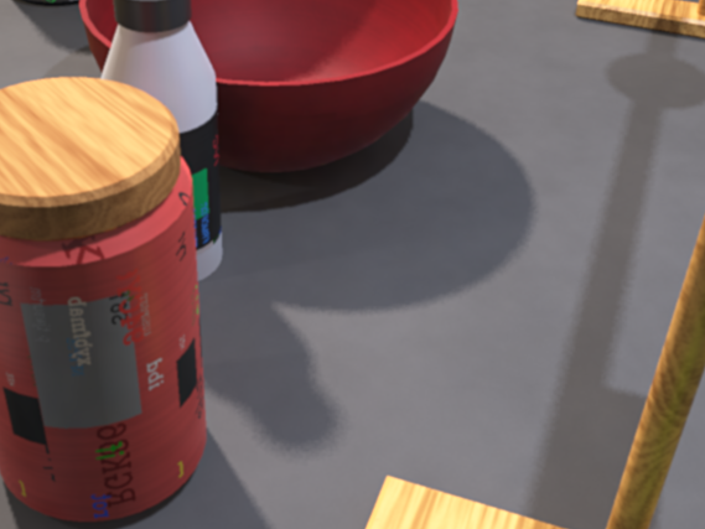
Need depth of the surface at [281, 71] from the camera. Tell me briefly. Answer: Looks like 60.7 cm.
Which is nearest the camera out of the bowl at [299, 39] and the jar at [77, 291]? Tell me briefly. Answer: Going with the jar.
Quick check: how far is the jar at [77, 291] from the bowl at [299, 39]? Tell me briefly. Answer: 35.1 cm
For this photo, is the surface at [486, 192] or the surface at [1, 461] closer to the camera? Tell me briefly. Answer: The surface at [1, 461] is closer to the camera.
Using depth, how far is the surface at [1, 461] from the surface at [331, 32]? Tell me briefly. Answer: Estimated: 34.1 cm.
Camera-wise, the surface at [206, 373] or the surface at [100, 56], which is closer? Tell me briefly. Answer: The surface at [206, 373].
At what distance from the camera does the surface at [257, 321] appear? Tell me briefly. Answer: Maybe 44.7 cm.
How far does the surface at [486, 192] sit from the surface at [100, 56]? Tell me briefly. Answer: approx 20.1 cm
